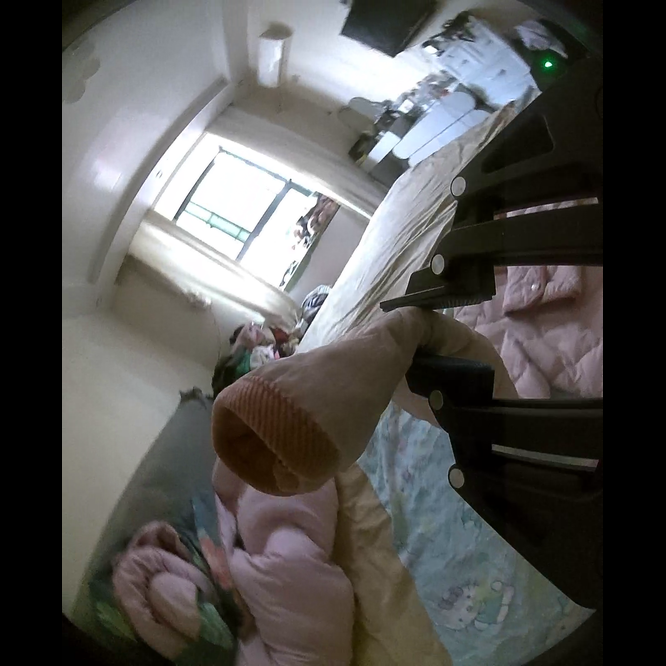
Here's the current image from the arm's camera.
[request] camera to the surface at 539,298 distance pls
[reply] 0.27 m
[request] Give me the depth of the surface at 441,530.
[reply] 0.28 m
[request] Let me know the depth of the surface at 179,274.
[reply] 2.36 m
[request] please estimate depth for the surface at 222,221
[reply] 3.13 m
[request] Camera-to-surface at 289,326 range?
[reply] 2.56 m
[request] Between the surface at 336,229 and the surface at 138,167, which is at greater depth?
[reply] the surface at 336,229
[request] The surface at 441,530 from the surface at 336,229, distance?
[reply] 2.94 m
